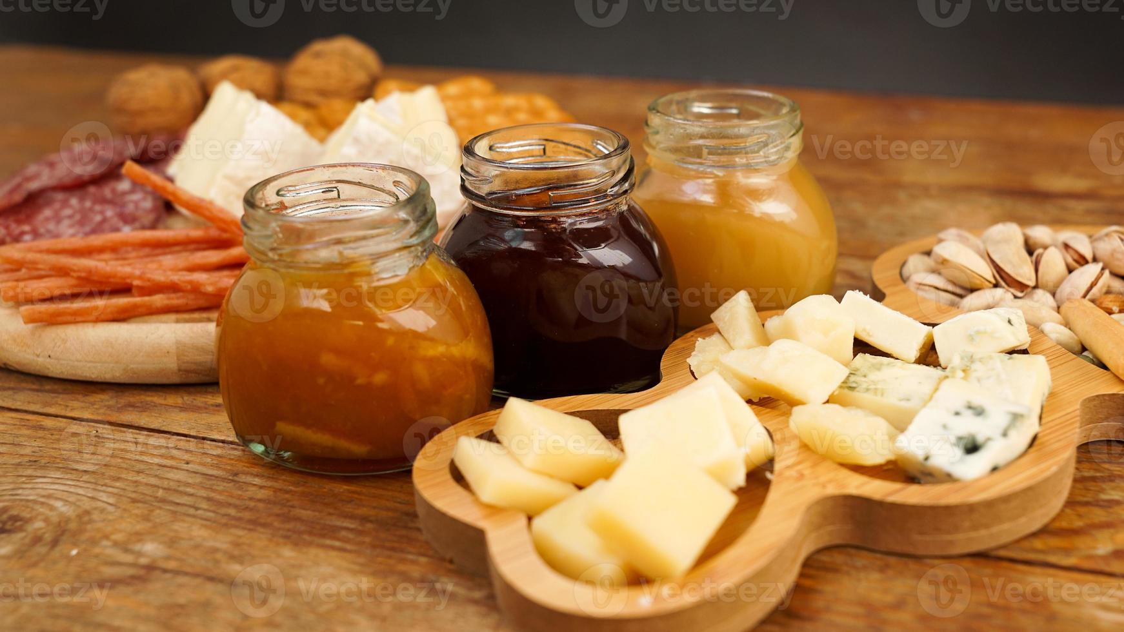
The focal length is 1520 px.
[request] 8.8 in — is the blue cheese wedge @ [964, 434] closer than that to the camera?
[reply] No.
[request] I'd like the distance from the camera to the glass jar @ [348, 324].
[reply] Around 36.0 cm.
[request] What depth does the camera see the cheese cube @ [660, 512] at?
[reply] Around 32.5 cm.
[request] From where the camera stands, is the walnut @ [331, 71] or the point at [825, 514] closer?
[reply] The point at [825, 514].
